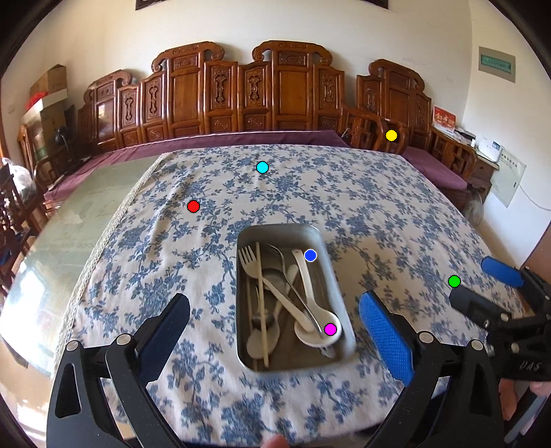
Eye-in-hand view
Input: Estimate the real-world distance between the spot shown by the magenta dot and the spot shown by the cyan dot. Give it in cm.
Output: Around 47.6 cm
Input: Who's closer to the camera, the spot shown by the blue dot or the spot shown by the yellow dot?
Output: The spot shown by the blue dot
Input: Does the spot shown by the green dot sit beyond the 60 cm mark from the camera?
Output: No
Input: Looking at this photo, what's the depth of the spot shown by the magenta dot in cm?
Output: Around 22.9 cm
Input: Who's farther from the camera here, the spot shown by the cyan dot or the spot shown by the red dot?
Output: The spot shown by the cyan dot
